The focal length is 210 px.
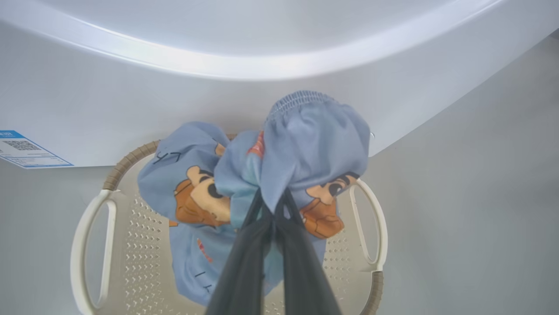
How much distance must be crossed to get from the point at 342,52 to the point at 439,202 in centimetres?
40.9

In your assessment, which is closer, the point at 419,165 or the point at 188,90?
the point at 188,90

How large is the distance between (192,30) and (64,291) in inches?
13.57

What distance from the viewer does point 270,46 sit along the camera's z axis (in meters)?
0.166

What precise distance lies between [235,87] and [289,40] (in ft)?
0.191

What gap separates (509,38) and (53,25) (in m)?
0.346

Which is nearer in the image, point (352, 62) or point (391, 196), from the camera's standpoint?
point (352, 62)

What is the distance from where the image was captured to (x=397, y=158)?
0.442 metres

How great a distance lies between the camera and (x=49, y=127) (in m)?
0.183

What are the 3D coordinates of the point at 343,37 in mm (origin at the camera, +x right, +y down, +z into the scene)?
(51, -90, 167)

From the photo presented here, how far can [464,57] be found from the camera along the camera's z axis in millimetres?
192

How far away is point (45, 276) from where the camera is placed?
0.247 metres

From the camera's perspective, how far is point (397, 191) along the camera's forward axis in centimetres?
41.0

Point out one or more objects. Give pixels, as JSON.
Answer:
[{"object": "light blue cartoon-printed fabric garment", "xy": [314, 135]}, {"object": "cream perforated plastic basket", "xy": [89, 245]}]

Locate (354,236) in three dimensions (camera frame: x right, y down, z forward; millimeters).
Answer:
(88, 99, 250)

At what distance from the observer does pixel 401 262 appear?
13.84 inches

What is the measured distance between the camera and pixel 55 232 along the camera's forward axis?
0.268 metres

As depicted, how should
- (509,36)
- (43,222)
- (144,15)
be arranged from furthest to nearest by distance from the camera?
(43,222) > (509,36) > (144,15)
